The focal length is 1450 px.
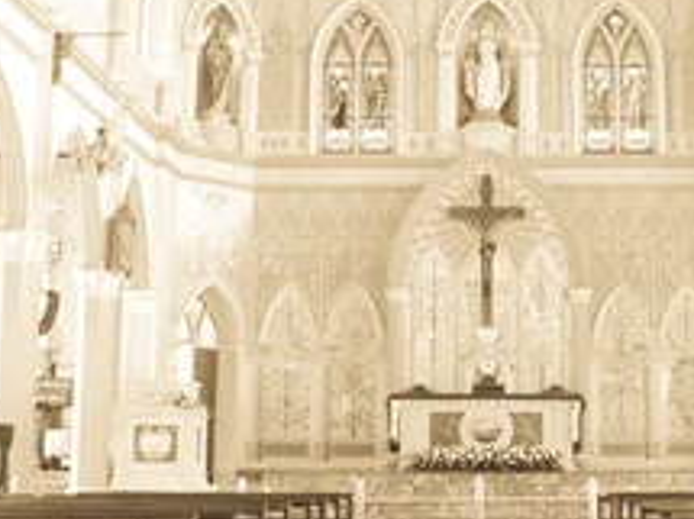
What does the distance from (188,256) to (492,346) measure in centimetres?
553

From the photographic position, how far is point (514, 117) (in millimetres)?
26577

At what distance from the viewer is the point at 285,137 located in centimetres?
2681

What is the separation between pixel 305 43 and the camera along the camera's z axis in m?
27.0

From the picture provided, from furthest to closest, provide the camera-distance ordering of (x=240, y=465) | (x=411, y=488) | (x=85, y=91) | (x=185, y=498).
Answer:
(x=240, y=465), (x=85, y=91), (x=411, y=488), (x=185, y=498)

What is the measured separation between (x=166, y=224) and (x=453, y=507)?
33.4 feet

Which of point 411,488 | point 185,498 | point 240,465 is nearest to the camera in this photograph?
point 185,498

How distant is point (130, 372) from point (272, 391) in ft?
9.83

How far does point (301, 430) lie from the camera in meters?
25.9

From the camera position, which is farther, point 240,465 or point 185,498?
point 240,465

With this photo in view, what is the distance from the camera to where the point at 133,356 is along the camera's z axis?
24.2m

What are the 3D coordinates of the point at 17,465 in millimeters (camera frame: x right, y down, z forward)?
(-3680, 2316, 16987)

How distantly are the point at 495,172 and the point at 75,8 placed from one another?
828 centimetres

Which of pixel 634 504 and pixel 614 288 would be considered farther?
pixel 614 288

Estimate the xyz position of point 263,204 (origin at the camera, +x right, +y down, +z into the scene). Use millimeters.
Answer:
(-1501, -1010, 26615)

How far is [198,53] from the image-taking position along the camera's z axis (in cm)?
2628

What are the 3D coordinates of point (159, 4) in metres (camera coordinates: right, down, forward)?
(-3.15, -4.34, 24.86)

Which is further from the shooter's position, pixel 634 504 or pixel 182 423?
pixel 182 423

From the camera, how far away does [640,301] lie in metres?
25.6

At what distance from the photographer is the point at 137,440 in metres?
19.0

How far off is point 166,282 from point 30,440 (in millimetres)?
8030

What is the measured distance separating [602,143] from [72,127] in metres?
10.5

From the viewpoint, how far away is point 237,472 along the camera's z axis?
25403 millimetres
